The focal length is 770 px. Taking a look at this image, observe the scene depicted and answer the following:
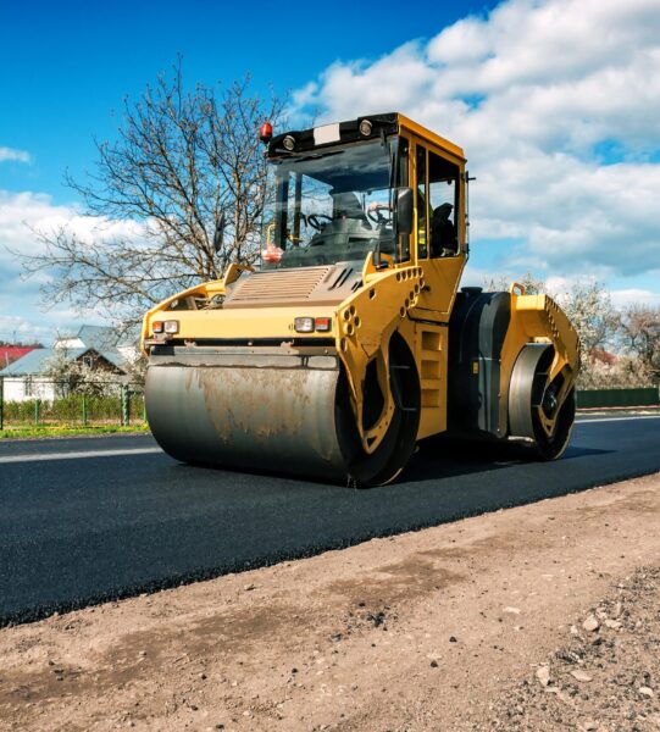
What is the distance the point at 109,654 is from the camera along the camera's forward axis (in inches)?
111

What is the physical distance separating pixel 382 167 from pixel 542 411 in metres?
3.28

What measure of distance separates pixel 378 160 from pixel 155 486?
333 cm

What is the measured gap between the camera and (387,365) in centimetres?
609

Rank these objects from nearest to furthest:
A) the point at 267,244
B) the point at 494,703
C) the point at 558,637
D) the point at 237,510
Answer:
the point at 494,703 < the point at 558,637 < the point at 237,510 < the point at 267,244

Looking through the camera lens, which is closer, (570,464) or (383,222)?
(383,222)

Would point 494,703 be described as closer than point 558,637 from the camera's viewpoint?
Yes

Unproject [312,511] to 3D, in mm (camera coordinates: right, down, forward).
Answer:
(-117, 1000, 5285)

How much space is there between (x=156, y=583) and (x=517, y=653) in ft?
5.51

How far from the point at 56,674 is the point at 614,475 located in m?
6.56

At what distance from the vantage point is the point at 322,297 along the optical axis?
6008 mm

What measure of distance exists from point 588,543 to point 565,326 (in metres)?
4.22

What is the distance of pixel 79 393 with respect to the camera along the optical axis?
23125 mm

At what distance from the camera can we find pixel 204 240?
1792 cm

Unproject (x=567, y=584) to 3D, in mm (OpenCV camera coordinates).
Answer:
(1196, 1101, 3875)

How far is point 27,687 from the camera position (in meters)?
2.53

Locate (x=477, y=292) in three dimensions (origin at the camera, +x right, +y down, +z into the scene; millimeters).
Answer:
(1511, -755, 7887)

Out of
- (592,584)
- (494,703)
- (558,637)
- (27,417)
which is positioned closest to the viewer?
(494,703)

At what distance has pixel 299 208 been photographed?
7270 millimetres

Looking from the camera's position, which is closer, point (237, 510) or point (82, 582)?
point (82, 582)

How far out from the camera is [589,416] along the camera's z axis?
2264cm

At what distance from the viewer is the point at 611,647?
3.02m

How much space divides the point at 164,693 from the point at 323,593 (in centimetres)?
124
